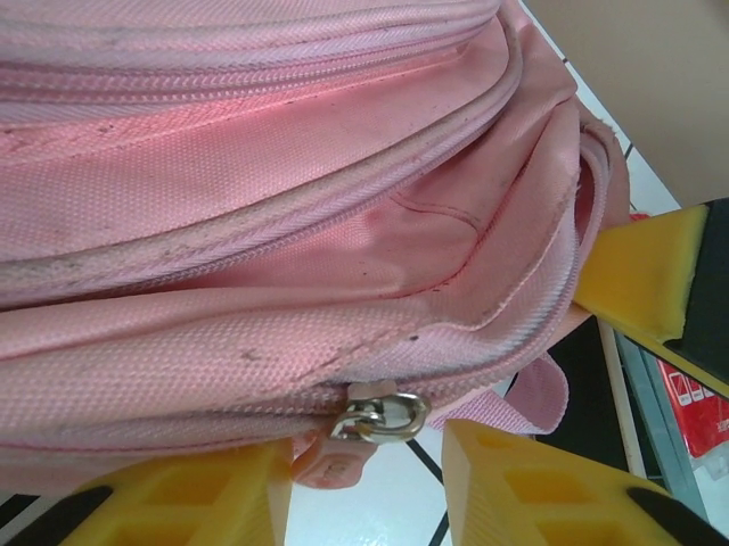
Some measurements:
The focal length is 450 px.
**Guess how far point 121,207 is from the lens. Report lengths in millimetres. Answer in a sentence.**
The photo places point 121,207 at a depth of 67 millimeters.

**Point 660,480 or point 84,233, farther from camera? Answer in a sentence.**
Of point 660,480 and point 84,233, the one with the larger depth is point 660,480.

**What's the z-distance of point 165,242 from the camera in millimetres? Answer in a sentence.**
Point 165,242 has a depth from the camera of 69 millimeters.

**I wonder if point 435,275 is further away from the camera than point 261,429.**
yep

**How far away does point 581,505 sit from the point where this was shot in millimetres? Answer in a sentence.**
The distance from the camera to point 581,505 is 60 millimeters.

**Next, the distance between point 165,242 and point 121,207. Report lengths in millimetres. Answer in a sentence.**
Between point 165,242 and point 121,207, the distance is 8 millimeters.

